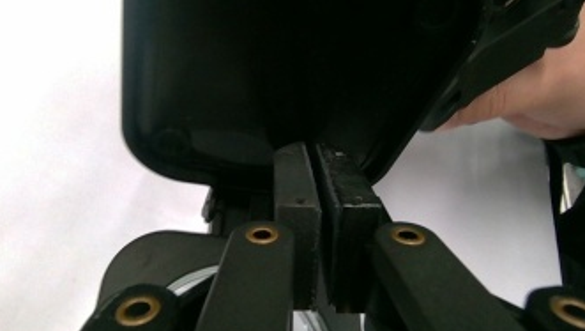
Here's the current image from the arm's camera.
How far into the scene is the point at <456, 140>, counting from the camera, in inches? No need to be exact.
11
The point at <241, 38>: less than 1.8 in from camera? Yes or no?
No
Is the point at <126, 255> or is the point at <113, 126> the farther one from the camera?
point at <113, 126>
